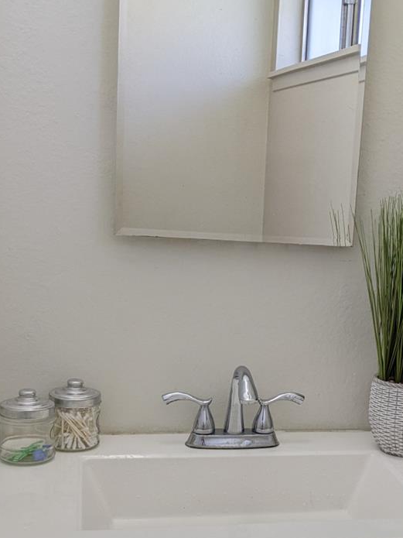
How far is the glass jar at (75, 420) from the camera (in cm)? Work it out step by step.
Edges: (75, 379), (75, 452)
Real span ≈ 11.9 cm
Span in pixels = 452 - 379 = 73 px
Focal length ≈ 900 px
Distance = focal length × real span / span in pixels = 900 × 11.9 / 73 = 146.7 cm
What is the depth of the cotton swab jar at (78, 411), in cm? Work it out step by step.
Edges: (75, 378), (75, 452)
Real span ≈ 11.9 cm
Span in pixels = 452 - 378 = 74 px
Distance = focal length × real span / span in pixels = 900 × 11.9 / 74 = 144.7 cm
